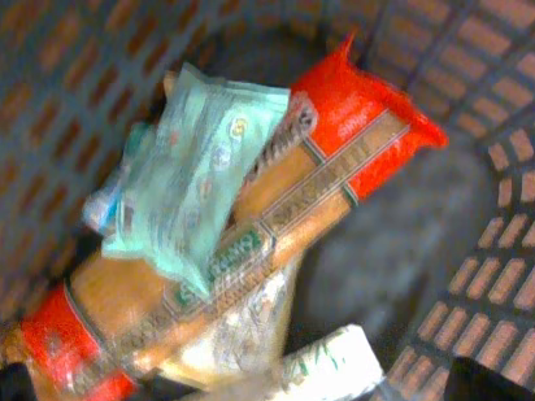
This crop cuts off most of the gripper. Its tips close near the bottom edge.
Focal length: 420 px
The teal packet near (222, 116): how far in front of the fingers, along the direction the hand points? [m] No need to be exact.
0.16 m

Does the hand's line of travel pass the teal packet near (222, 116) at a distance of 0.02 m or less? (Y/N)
N

